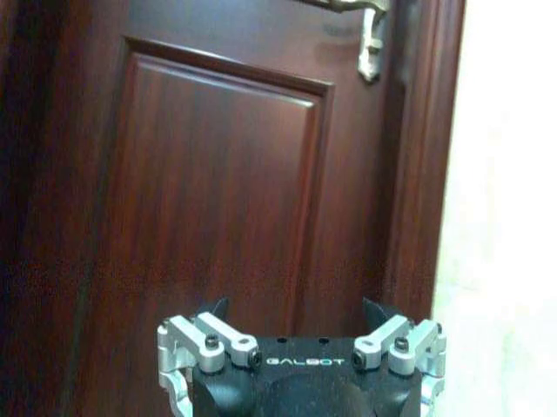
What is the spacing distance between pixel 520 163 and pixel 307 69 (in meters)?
0.400

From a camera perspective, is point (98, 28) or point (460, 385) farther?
point (98, 28)

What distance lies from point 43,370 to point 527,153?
3.054 feet

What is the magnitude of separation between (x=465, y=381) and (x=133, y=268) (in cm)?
60.8

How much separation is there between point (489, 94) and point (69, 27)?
800 millimetres

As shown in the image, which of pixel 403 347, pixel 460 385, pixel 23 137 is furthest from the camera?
pixel 23 137

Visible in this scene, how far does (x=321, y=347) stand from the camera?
0.435ft

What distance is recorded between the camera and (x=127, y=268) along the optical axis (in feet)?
1.804

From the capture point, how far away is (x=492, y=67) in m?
0.493

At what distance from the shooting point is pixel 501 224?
0.476m

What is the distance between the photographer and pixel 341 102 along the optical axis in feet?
1.908

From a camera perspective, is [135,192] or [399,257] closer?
[399,257]

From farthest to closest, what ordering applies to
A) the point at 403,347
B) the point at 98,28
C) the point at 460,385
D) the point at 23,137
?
the point at 98,28 > the point at 23,137 > the point at 460,385 > the point at 403,347

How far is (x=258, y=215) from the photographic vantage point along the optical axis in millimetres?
565

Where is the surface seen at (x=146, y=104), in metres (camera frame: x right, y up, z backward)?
(-0.279, 0.161, -0.566)

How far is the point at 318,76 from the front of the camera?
1.913ft

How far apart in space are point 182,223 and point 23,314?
1.063 feet

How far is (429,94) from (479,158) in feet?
0.397

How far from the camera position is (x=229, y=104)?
22.59 inches

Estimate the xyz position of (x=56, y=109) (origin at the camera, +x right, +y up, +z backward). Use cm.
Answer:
(-45.2, 15.1, -55.2)

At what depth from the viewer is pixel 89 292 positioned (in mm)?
545

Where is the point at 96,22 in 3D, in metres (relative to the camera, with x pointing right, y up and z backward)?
(-0.384, 0.288, -0.570)

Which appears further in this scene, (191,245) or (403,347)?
(191,245)
